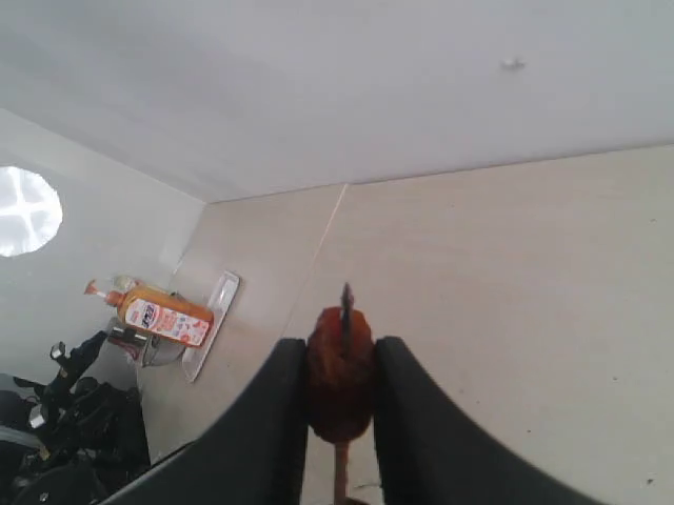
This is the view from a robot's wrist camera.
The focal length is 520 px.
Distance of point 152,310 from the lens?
119.6 centimetres
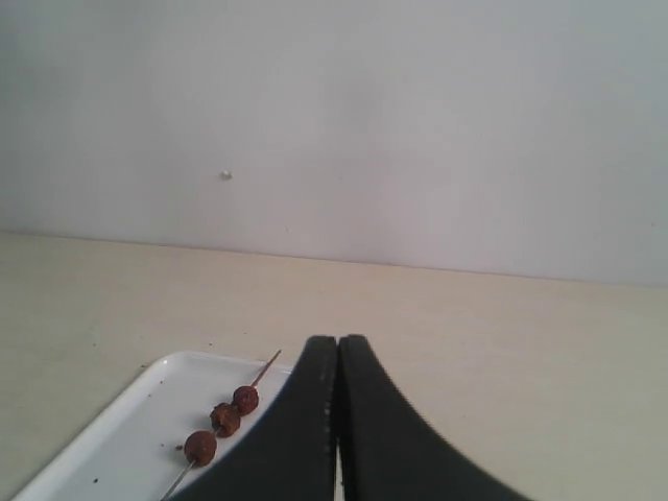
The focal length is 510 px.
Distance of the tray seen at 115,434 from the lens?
45.7 centimetres
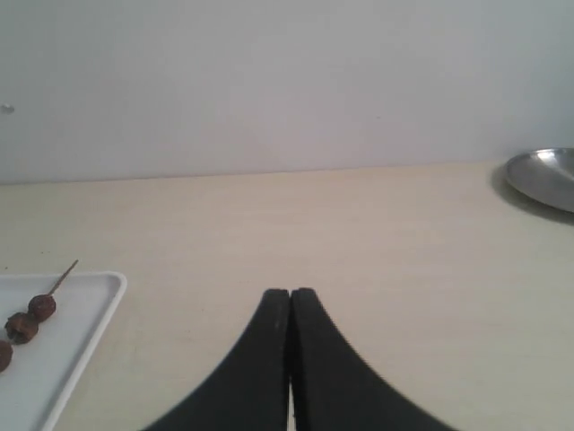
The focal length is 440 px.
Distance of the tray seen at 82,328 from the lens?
41.7 centimetres
